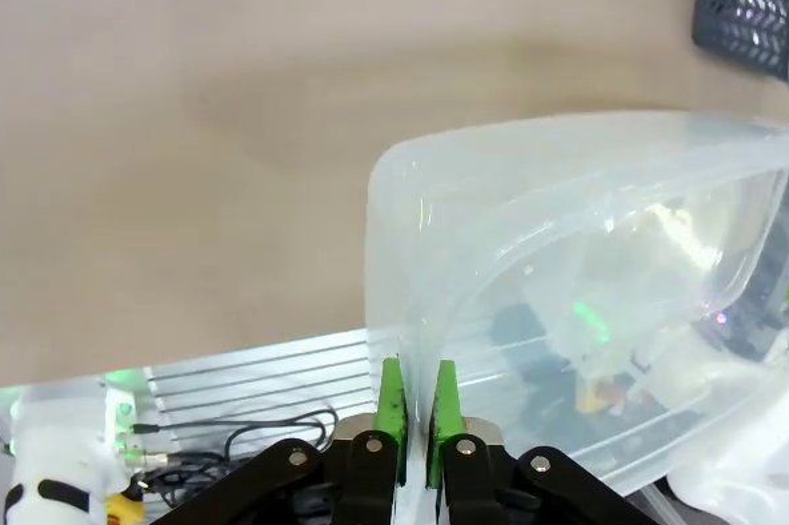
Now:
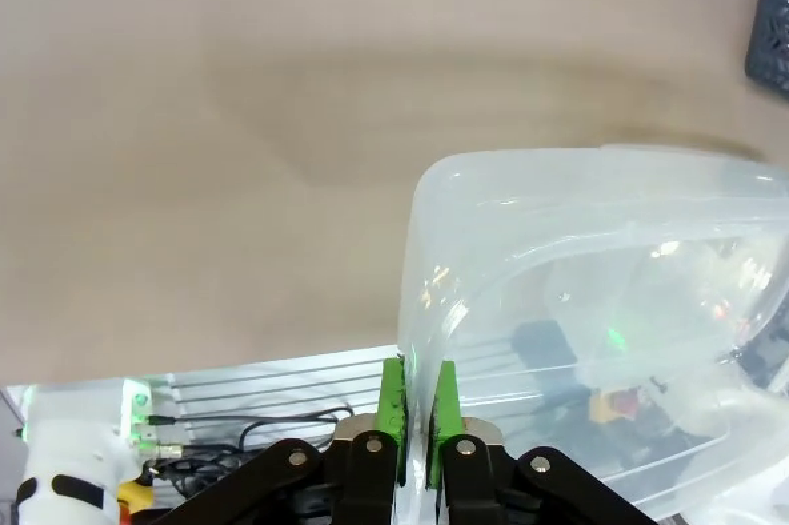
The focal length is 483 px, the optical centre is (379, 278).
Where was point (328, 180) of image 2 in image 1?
[289, 165]
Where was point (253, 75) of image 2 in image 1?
[214, 67]
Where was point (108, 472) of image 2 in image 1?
[94, 478]
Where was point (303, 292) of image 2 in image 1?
[273, 279]
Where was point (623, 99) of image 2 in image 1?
[569, 71]
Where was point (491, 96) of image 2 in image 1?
[438, 74]
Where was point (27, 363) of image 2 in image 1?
[9, 360]
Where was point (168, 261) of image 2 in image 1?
[141, 251]
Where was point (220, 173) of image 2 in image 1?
[186, 162]
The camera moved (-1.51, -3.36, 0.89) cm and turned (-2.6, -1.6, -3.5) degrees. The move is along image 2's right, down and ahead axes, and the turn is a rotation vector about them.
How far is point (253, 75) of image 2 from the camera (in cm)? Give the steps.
In image 1: (214, 67)
Lens distortion: too large to triangulate
Estimated depth ≈ 27.7 cm
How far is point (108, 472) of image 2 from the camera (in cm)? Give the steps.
In image 1: (94, 478)
Lens distortion: too large to triangulate
Estimated depth ≈ 43.8 cm
